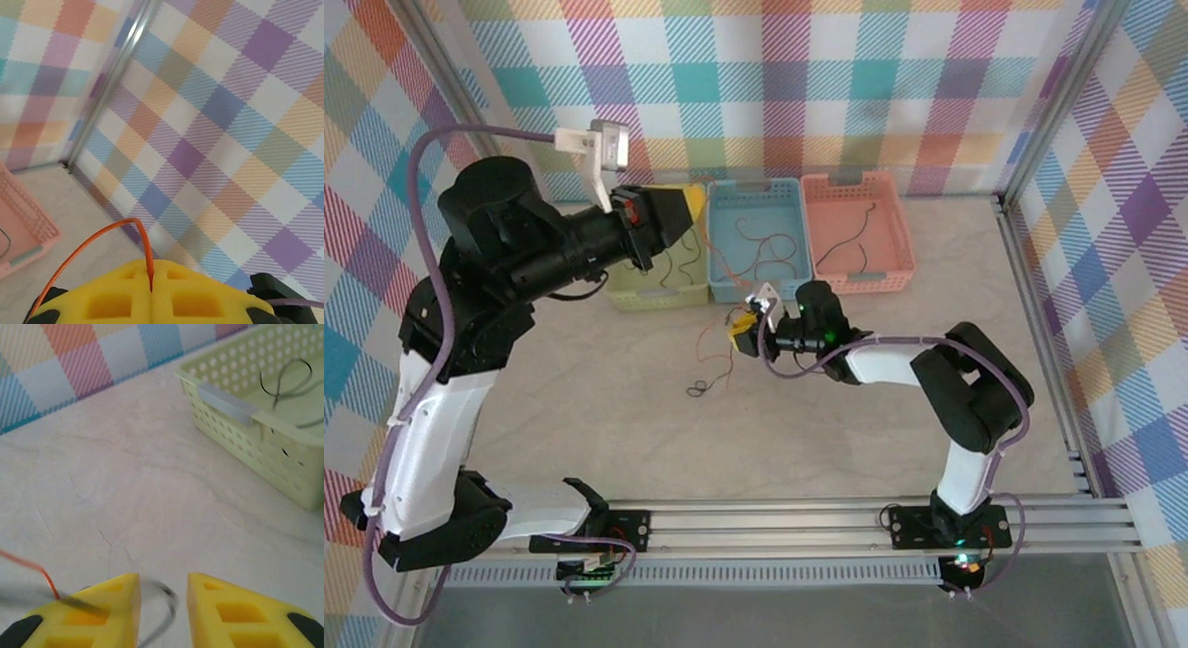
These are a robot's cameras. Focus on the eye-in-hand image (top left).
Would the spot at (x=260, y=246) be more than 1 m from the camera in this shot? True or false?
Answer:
False
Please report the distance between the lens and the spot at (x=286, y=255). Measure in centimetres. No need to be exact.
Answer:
Maybe 75 cm.
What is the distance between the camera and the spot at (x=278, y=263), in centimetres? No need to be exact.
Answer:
About 77 cm from the camera.
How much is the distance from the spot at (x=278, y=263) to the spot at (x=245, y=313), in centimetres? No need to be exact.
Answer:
Roughly 79 cm.
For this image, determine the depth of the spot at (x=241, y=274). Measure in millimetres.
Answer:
817 mm or so.
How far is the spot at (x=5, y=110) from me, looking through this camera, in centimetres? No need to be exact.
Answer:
72 cm, roughly.
